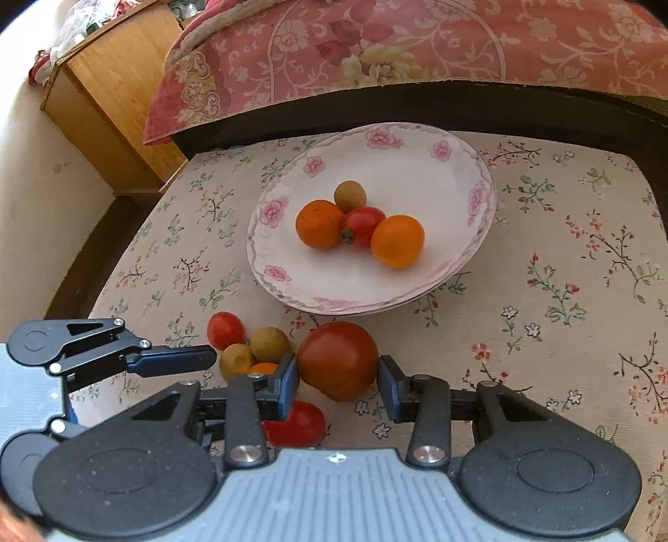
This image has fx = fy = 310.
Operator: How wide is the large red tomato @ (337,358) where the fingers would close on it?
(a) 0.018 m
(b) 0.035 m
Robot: (b)
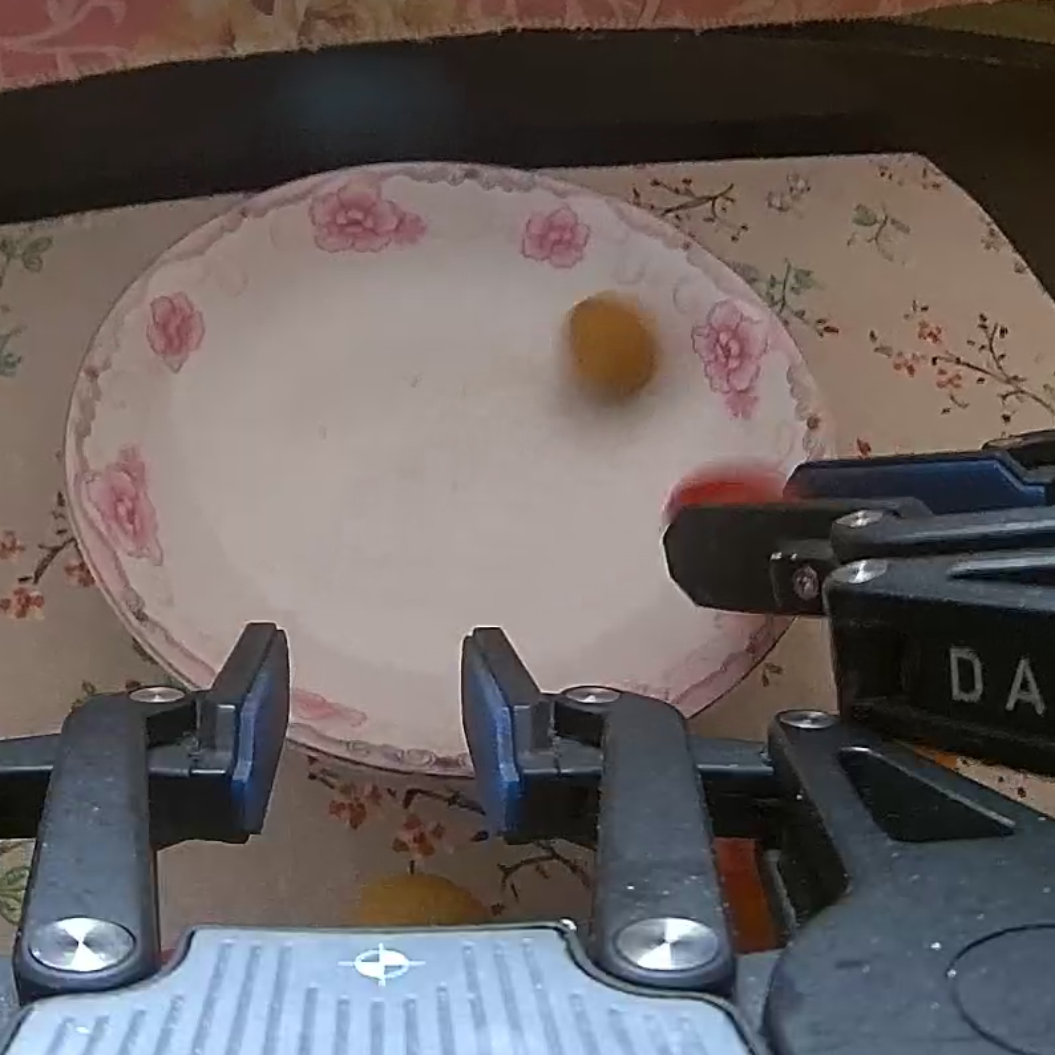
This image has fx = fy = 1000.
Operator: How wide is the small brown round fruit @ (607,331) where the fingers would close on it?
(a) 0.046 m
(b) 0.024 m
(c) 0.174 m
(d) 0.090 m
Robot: (b)
